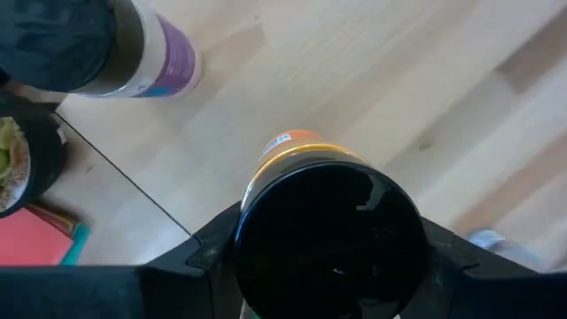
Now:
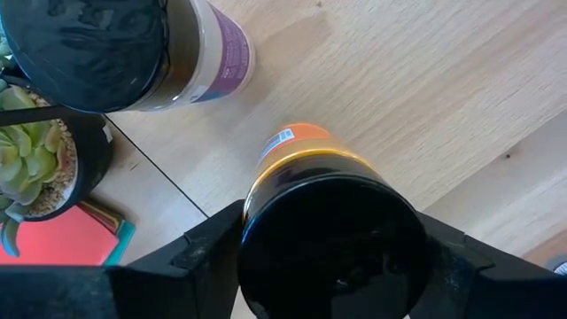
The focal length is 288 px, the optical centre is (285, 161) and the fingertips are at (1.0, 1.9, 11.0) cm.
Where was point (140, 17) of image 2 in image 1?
[91, 15]
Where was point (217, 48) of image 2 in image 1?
[161, 47]
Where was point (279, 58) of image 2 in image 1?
[223, 62]
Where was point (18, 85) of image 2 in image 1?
out of view
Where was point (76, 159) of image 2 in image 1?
[29, 157]
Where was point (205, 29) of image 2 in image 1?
[149, 31]
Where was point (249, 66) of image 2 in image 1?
[195, 68]
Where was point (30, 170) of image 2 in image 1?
out of view
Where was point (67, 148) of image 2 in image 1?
[20, 146]
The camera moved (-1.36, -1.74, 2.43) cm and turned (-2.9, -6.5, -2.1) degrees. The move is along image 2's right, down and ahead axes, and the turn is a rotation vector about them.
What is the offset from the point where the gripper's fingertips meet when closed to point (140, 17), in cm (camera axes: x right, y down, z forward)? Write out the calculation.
Match in image 1: (91, 15)
Lens distortion: small
Corrected for the turn = (91, 15) rotated by (2.9, 6.5, 2.1) degrees = (136, 0)
Shift in y = 0 - 17 = -17 px
Pixels from centre = 0 - 161 = -161 px
Depth = (focal length × move down - pixels from centre × move ahead) / shift = (288 × (-1.74) - (-161) × 2.43) / (-17) = (-501.12 - (-391.23)) / (-17) = -109.89 / (-17) = 6.5 cm
Right of the camera = (x - centre x) × depth / focal length = (140 - 285) × 6.5 / 288 = -3.3 cm
Down from the camera = (y - centre y) × depth / focal length = (17 - 161) × 6.5 / 288 = -3.2 cm
From the fingertips = (right, down, depth) - fingertips = (-3.3, -3.2, 6.5) - (1.0, 1.9, 11.0) = (-4.3, -5.1, -4.5) cm
Would closing now pinch that exact spot? no
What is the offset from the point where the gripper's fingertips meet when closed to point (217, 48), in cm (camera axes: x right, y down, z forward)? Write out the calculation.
Match in image 1: (161, 47)
Lens distortion: small
Corrected for the turn = (161, 47) rotated by (2.9, 6.5, 2.1) degrees = (200, 31)
Shift in x = 200 - 217 = -17 px
Pixels from centre = 200 - 285 = -85 px
Depth = (focal length × move right - pixels from centre × move ahead) / shift = (288 × (-1.36) - (-85) × 2.43) / (-17) = (-391.68 - (-206.55)) / (-17) = -185.13 / (-17) = 10.9 cm
Right of the camera = (x - centre x) × depth / focal length = (217 - 285) × 10.9 / 288 = -2.6 cm
Down from the camera = (y - centre y) × depth / focal length = (48 - 161) × 10.9 / 288 = -4.3 cm
From the fingertips = (right, down, depth) - fingertips = (-2.6, -4.3, 10.9) - (1.0, 1.9, 11.0) = (-3.6, -6.2, -0.1) cm
Would closing now pinch that exact spot? no
